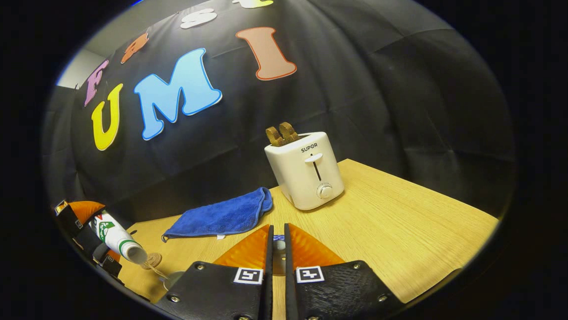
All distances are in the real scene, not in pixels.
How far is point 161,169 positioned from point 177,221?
9.17 inches

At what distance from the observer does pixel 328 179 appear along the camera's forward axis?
0.313 m

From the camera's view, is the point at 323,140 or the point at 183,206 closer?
the point at 323,140

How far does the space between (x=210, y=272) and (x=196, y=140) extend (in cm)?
52.5

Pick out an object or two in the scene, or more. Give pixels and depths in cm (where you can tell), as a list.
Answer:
- blue cloth (223, 216): 36.1 cm
- coaster (153, 261)
- white toaster (308, 176): 30.4 cm
- pouring bottle (116, 240)
- small teapot lid (278, 246)

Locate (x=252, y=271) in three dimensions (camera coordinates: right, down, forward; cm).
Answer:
(-1.5, 6.7, 6.3)

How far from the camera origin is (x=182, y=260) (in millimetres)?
232

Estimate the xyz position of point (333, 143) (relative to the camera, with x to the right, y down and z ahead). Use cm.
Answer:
(19.0, -7.0, 57.4)

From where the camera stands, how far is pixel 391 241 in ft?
0.499

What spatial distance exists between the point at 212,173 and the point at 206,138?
14.1cm

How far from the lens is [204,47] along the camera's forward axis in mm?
428

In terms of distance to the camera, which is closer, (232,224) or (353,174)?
(232,224)

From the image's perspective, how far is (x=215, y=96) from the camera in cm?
47.1

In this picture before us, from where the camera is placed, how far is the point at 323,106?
0.549 metres

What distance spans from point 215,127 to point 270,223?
38.9 centimetres

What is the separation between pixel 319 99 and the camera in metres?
0.543

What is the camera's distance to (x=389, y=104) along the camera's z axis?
1.465ft
